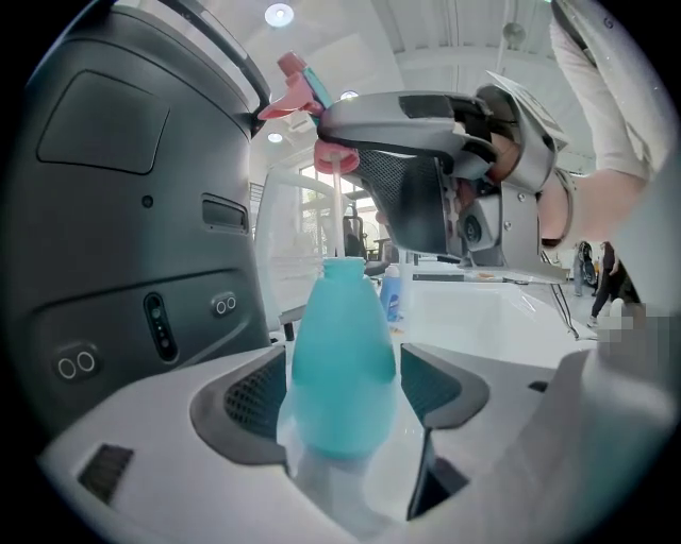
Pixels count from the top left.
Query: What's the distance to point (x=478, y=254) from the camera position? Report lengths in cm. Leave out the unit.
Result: 9.3
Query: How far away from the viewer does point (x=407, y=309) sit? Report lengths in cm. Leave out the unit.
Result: 35.8
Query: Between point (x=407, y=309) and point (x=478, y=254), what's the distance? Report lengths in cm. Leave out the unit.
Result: 29.1
